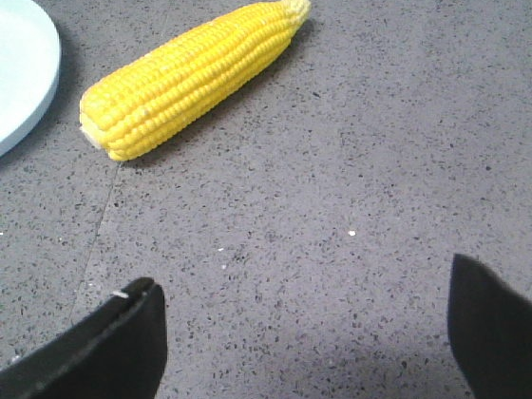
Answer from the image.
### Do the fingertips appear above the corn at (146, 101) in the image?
No.

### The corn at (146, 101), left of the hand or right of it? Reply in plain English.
To bring the tool in line with the corn at (146, 101), nudge it left.

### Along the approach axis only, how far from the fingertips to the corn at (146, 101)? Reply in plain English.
Moving straight along its axis, the tool tip reaches the level of the corn at (146, 101) after 17.3 cm.

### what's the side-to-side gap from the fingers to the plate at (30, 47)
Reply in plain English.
Centering the tool tip on the plate at (30, 47) calls for a sideways translation of 20.3 cm left.

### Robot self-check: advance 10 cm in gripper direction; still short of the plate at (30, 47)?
yes

